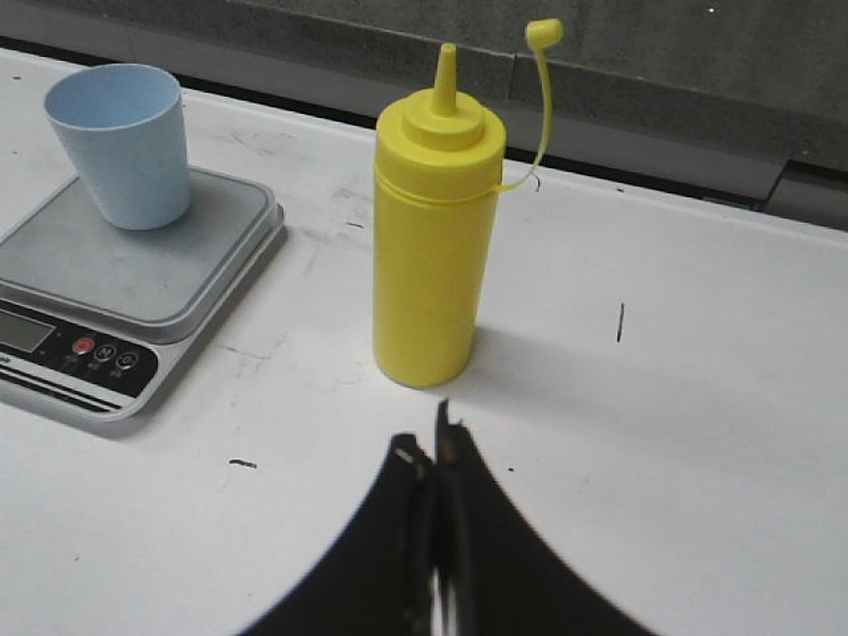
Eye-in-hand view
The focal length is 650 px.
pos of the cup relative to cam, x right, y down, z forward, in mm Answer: (-194, -120, 415)
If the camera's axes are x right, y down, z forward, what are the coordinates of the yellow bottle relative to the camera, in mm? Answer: (9, -72, 287)
